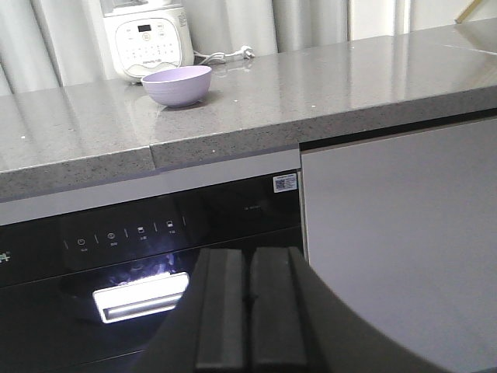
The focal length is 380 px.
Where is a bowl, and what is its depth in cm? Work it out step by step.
Location: (178, 87)
Endpoints: (147, 93), (210, 81)
Size in pixels = √((210 - 147)² + (93 - 81)²) = 64 px
Real size ≈ 11.8 cm
Distance from the camera = focal length · real size / size in pixels = 380 · 11.8 / 64 = 70.1 cm
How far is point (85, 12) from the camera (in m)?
1.07
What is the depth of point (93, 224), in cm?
62.0
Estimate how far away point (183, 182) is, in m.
0.61
